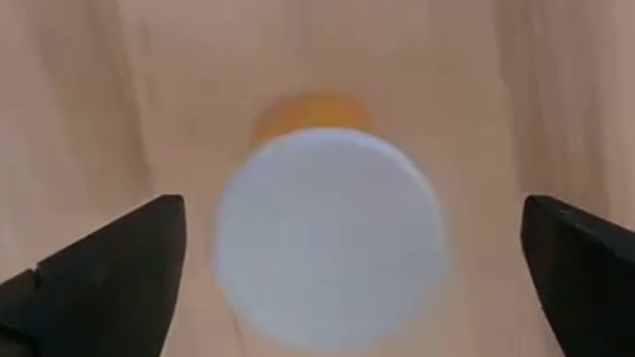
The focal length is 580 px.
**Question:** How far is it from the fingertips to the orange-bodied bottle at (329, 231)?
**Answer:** Approximately 0.7 cm.

